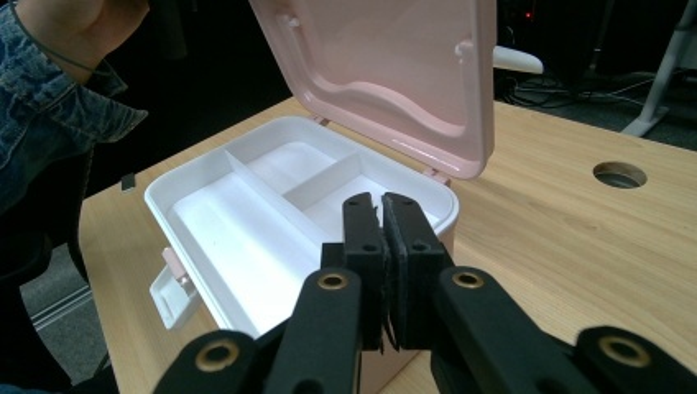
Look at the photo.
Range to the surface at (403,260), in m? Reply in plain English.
The distance between the lens and the surface at (403,260) is 0.077 metres.
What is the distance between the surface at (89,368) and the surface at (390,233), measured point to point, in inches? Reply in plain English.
As the crow flies, the surface at (89,368) to the surface at (390,233) is 53.8 inches.
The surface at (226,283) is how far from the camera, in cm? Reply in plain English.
Looking through the camera, the surface at (226,283) is about 23.7 centimetres away.
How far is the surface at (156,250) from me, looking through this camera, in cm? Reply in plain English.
The surface at (156,250) appears at a camera distance of 43.2 centimetres.
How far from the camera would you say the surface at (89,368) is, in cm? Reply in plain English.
The surface at (89,368) appears at a camera distance of 107.8 centimetres.
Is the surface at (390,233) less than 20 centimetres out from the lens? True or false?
True
